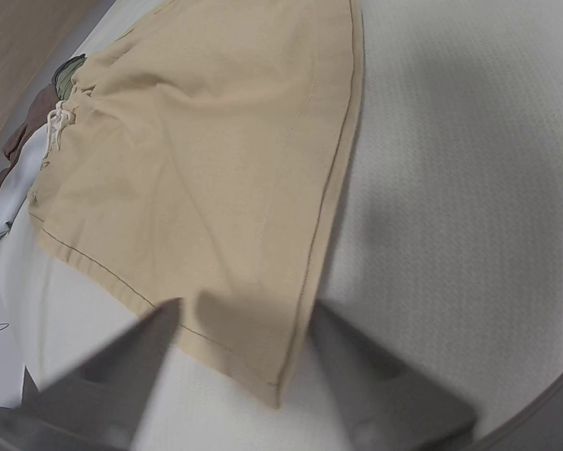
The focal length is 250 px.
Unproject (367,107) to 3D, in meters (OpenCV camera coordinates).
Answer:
(0.039, -0.050, 0.099)

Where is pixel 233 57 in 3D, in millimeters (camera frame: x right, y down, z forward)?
(-25, -95, 118)

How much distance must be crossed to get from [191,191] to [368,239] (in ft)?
0.287

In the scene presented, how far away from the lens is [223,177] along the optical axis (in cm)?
11.4

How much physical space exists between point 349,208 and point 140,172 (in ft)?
0.466

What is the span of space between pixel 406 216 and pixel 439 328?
0.040m

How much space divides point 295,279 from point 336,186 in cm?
3.7

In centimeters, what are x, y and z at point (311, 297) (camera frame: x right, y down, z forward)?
(1.1, 2.6, 9.2)

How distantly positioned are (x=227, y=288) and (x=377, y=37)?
143 mm

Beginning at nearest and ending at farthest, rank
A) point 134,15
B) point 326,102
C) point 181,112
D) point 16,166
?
1. point 326,102
2. point 181,112
3. point 16,166
4. point 134,15

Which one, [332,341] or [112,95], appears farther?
[112,95]

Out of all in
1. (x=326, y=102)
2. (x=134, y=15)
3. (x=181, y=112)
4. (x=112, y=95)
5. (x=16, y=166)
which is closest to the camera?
(x=326, y=102)

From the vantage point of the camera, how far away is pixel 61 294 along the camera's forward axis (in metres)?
0.173

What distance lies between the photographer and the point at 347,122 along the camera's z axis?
0.323 feet

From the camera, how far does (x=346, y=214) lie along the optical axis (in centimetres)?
9.5

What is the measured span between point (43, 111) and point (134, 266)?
22.12 inches

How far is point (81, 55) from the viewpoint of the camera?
0.394m

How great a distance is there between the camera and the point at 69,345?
0.152 metres

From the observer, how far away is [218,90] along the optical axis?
12.9 cm

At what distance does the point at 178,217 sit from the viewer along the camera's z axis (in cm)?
12.6

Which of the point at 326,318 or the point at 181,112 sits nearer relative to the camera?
the point at 326,318

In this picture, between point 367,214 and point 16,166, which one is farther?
point 16,166

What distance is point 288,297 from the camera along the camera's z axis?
94 millimetres
